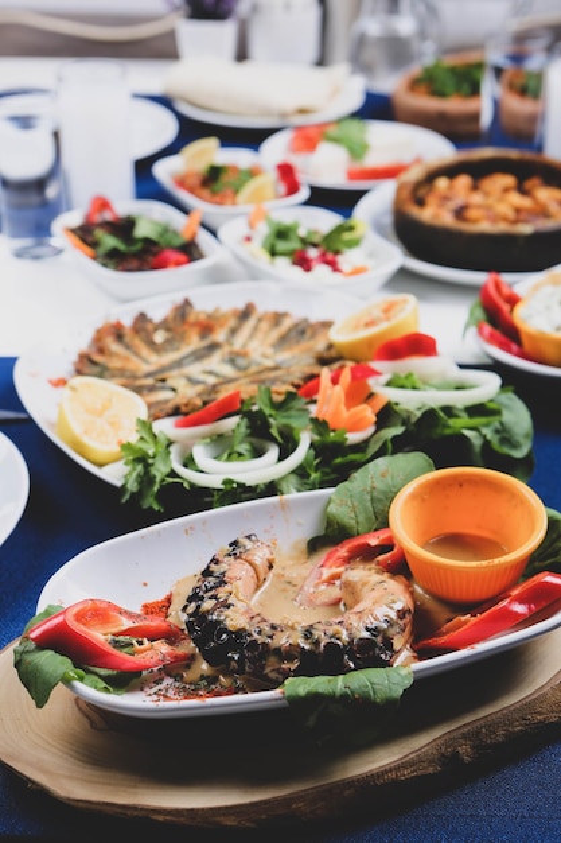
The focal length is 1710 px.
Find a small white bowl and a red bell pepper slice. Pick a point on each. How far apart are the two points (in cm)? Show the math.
Small white bowl: pixel (323, 222), depth: about 129.7 cm
Red bell pepper slice: pixel (104, 624), depth: about 83.4 cm
Offset in the image plane: about 27.7 cm
Depth offset = 129.7 - 83.4 = 46.3 cm
Straight-line distance = sqrt(offset in the image plane^2 + depth offset^2) = sqrt(27.7^2 + 46.3^2) = 54.0 cm
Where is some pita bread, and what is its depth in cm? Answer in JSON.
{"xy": [256, 86], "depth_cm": 154.2}
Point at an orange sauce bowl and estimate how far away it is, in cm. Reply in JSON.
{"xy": [467, 531], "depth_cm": 88.5}
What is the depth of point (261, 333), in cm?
111.1
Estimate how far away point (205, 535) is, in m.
0.89
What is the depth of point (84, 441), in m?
0.99
